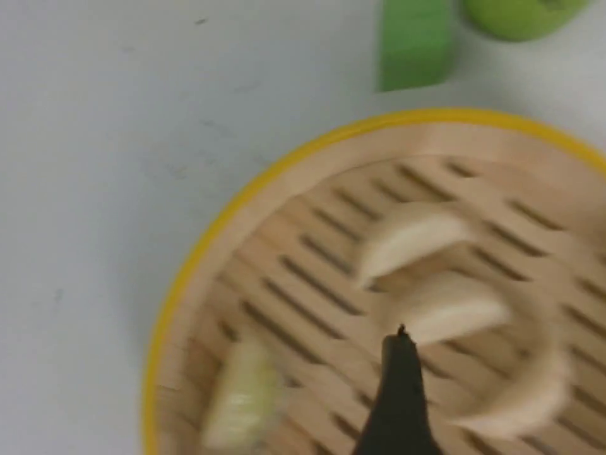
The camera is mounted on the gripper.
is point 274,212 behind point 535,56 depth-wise Nope.
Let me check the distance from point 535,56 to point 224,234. Roughly 20.3 centimetres.
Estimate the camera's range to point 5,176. Roughly 35.6 centimetres.
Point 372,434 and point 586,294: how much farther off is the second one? Roughly 16.6 centimetres.
